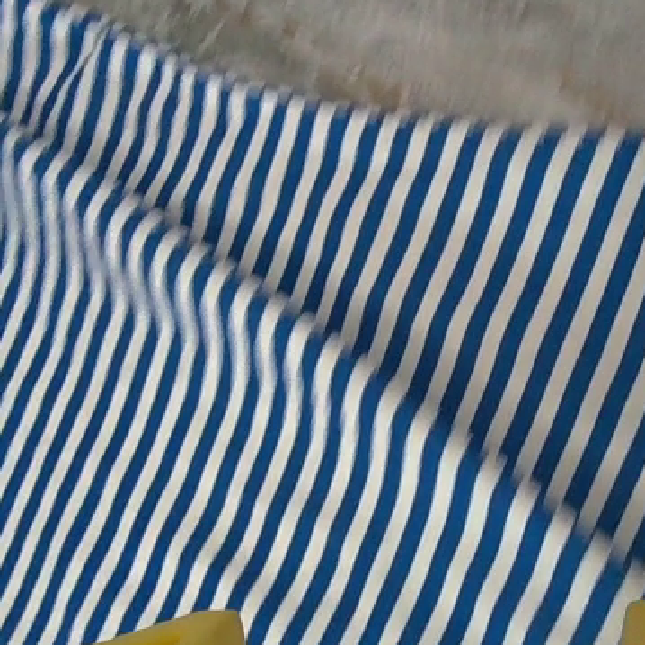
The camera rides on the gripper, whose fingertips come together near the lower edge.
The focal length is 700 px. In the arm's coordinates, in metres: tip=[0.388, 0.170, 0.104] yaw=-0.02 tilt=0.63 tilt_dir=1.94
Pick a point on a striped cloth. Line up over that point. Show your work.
Striped cloth: at (410, 390)
Where the gripper would land: (521, 562)
Error right in the picture ≈ -0.029 m
Error up in the picture ≈ 0.043 m
Picture right, in the arm's axes = (cos(yaw), sin(yaw)) = (cos(-0.02), sin(-0.02)) = (1.000, -0.020)
Picture up, in the arm's axes = (-sin(yaw), cos(yaw)) = (0.020, 1.000)
Move = error right × picture right + error up × picture up = -0.029 × (1.000, -0.020) + 0.043 × (0.020, 1.000) = (-0.028, 0.044) m
Target = tip + move = (0.388, 0.170) + (-0.028, 0.044) = (0.360, 0.214) m
Length of the move = √((-0.028)² + 0.044²) = 0.052 m
Lined up to begin with (within 0.02 m)? 0.052 ≥ 0.02, so no
